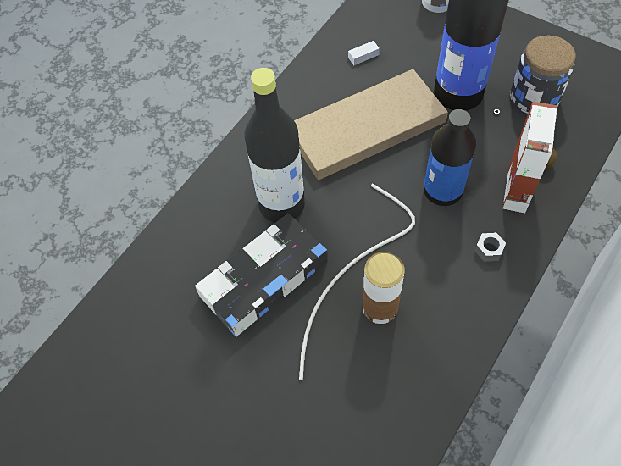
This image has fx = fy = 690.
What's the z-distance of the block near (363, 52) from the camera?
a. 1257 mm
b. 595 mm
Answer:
a. 1257 mm
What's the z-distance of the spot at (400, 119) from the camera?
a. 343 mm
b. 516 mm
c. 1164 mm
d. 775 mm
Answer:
c. 1164 mm
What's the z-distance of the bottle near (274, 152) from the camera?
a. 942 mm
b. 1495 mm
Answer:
a. 942 mm
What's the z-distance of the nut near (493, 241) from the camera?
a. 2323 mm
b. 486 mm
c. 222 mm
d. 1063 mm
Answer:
d. 1063 mm
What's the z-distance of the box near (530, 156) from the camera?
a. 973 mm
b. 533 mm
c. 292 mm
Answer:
a. 973 mm
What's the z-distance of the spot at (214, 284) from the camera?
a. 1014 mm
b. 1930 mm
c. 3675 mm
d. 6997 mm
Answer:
a. 1014 mm
